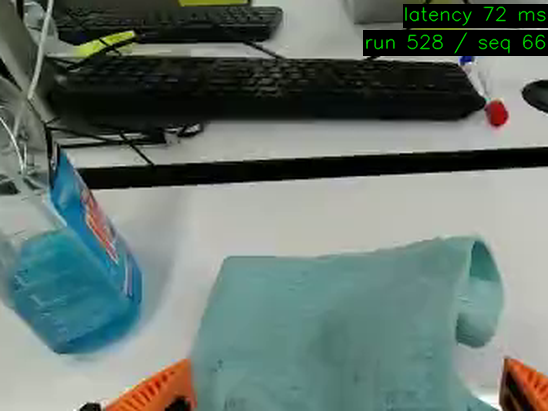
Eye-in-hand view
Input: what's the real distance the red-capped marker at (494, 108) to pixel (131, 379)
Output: approx. 41.7cm
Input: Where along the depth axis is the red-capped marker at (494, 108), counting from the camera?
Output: approx. 40.5cm
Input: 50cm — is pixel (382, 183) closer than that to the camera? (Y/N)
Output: Y
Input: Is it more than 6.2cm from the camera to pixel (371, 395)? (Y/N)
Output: Y
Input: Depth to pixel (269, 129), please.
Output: approx. 43.9cm
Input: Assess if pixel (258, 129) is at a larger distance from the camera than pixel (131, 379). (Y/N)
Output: Y
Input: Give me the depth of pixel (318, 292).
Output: approx. 23.4cm
